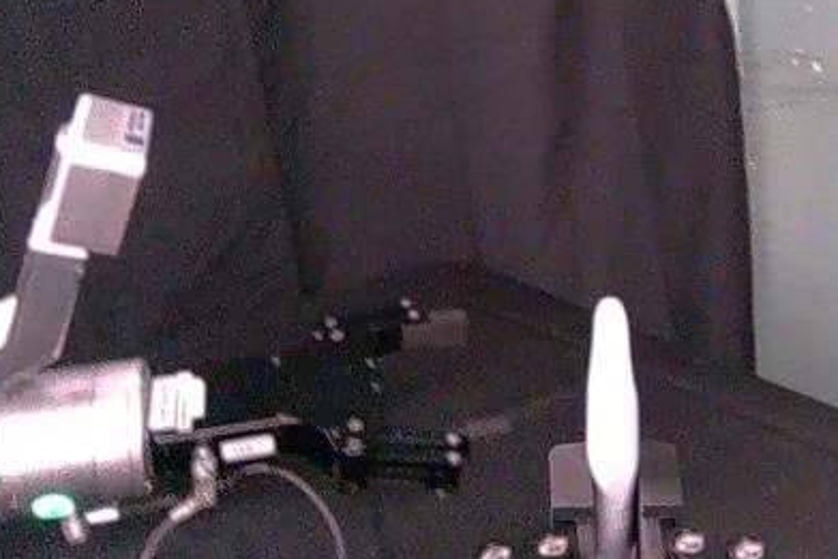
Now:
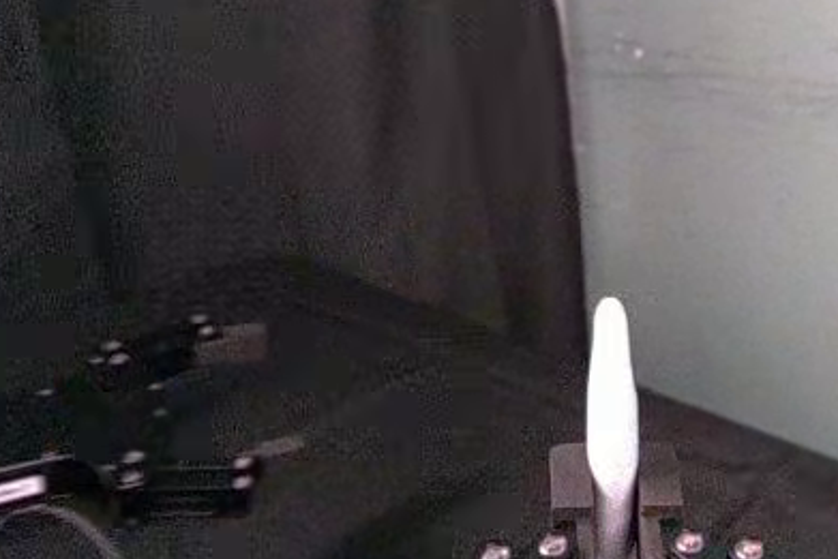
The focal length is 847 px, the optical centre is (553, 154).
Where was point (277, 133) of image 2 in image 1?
[457, 141]
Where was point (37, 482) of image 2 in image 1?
[270, 443]
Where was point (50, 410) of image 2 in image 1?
[280, 377]
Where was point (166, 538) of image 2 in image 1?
[369, 512]
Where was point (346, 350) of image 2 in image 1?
[525, 350]
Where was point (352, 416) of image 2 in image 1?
[536, 412]
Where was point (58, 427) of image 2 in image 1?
[289, 393]
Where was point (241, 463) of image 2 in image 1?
[451, 440]
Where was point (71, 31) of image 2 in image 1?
[281, 41]
